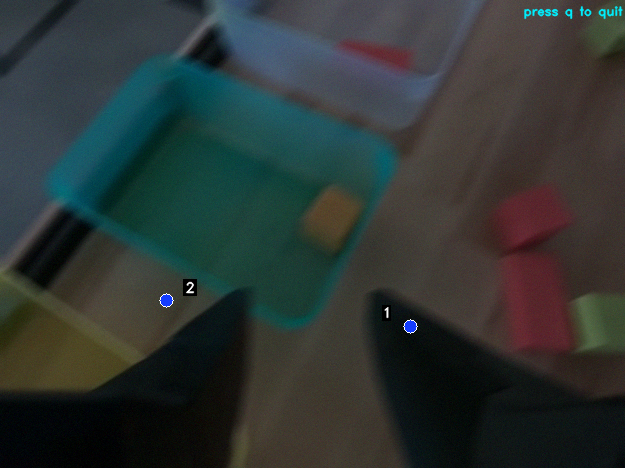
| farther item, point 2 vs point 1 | Point 2 |
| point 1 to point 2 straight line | 23 centimetres |
